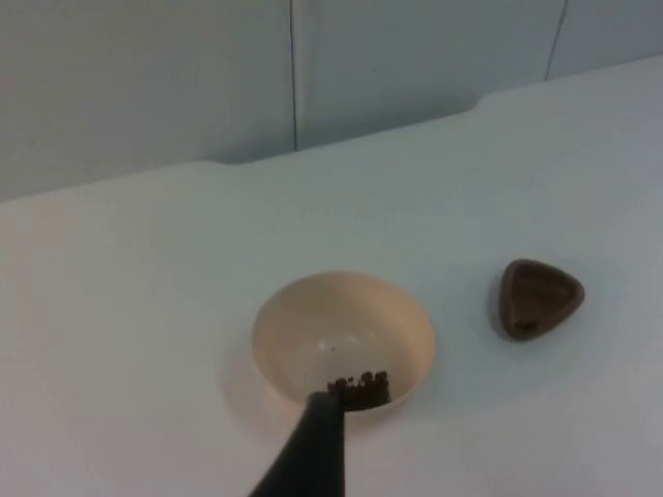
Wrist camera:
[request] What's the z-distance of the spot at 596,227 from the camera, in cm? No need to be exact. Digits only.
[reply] 71
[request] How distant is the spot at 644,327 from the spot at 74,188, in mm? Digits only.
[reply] 620
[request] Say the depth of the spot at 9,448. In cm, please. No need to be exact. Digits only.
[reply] 49
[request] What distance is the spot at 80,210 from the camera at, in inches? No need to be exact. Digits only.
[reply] 28
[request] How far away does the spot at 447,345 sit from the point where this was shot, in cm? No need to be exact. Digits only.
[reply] 58
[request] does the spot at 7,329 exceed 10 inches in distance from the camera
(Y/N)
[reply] Y
